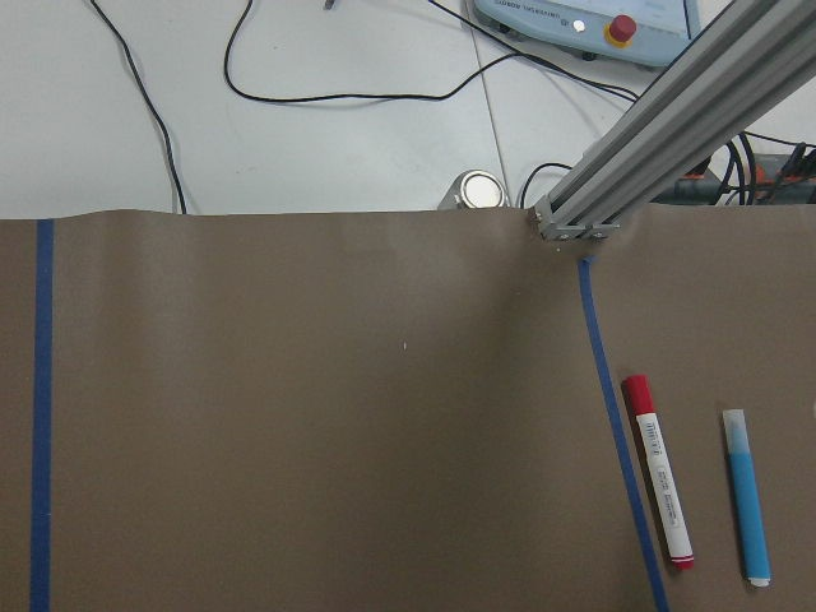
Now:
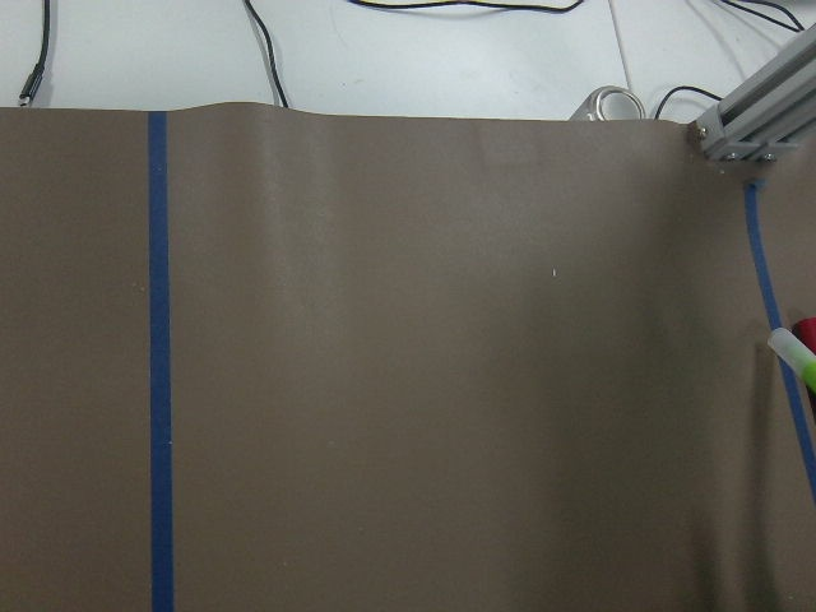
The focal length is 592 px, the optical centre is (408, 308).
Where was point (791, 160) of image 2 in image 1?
[620, 236]
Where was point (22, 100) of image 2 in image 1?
out of view
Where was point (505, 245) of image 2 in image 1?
[360, 324]
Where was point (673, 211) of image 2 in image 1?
[514, 286]
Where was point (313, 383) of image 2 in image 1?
[180, 455]
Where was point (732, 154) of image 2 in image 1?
[564, 235]
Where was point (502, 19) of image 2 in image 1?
[385, 108]
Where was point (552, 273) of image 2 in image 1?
[403, 346]
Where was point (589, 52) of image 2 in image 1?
[465, 135]
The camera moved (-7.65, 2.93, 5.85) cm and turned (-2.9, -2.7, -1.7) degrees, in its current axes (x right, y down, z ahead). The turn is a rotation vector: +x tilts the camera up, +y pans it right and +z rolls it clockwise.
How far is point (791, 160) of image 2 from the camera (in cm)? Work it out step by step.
Same point in image 1: (620, 236)
Lens distortion: small
Without the rotation = (620, 236) rotated by (2.9, 2.7, 1.7) degrees = (656, 211)
Shift in x = 656 - 791 = -135 px
Pixels from centre = 656 - 408 = 248 px
Depth = (focal length × move right - pixels from centre × move ahead) / shift = (592 × (-7.65) - 248 × 5.85) / (-135) = (-4528.8 - 1450.8) / (-135) = -5979.6 / (-135) = 44.3 cm
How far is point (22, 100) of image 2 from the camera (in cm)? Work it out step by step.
Same point in image 1: out of view, so can't triangulate
Depth ≈ 44.1 cm
